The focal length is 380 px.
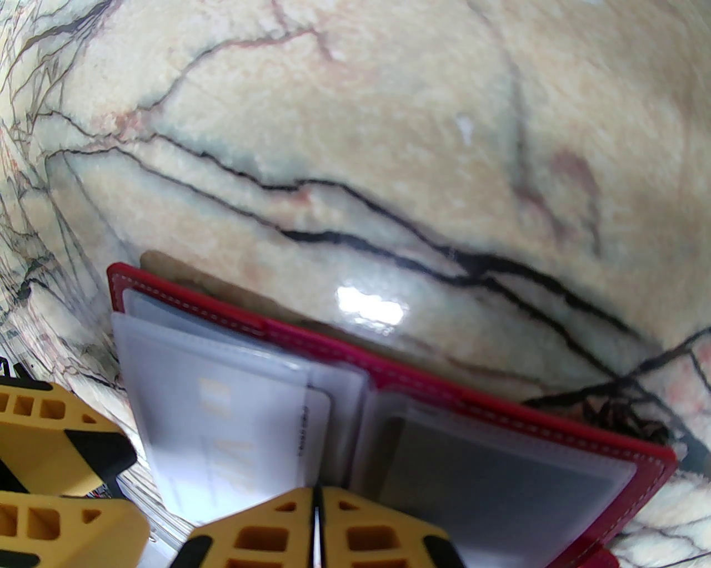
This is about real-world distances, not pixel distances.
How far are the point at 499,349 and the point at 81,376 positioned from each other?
0.197 m

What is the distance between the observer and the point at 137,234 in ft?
0.323

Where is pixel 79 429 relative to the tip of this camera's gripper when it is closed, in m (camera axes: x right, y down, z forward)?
(-0.079, -0.004, 0.002)

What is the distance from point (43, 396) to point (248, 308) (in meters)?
0.087

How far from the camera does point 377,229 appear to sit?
2.55 inches

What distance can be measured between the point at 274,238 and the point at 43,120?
0.136 metres

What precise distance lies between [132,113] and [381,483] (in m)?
0.114

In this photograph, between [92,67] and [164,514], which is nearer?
[92,67]

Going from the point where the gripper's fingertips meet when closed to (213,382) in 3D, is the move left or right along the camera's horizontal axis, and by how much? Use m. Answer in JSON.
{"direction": "left", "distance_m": 0.027}

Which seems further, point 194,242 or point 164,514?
point 164,514

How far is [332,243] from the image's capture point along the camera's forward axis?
7.0 cm

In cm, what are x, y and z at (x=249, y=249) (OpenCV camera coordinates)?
(-1.6, -0.8, 8.0)

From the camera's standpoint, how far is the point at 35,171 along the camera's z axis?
13.0cm

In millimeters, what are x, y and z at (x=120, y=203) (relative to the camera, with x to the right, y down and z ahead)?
(-61, -25, 99)

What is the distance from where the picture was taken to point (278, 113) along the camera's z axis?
6.6 centimetres

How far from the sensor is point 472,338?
6.2 cm

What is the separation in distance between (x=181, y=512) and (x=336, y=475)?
0.081 m

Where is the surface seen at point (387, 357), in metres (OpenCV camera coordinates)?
(0.013, 0.014, 0.072)

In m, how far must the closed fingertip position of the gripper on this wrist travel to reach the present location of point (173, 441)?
0.047

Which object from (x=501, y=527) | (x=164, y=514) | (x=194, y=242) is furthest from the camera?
(x=164, y=514)

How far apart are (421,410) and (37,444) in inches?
4.63

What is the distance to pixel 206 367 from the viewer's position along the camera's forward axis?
81mm

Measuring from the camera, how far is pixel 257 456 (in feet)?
0.287

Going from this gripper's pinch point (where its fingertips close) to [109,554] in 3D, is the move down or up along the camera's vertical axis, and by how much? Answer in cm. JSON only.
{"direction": "down", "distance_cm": 1.9}

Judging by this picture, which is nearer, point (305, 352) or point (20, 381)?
point (305, 352)

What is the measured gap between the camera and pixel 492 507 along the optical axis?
0.062 metres

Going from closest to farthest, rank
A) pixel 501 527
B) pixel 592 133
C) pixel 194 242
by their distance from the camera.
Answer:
pixel 592 133 < pixel 501 527 < pixel 194 242
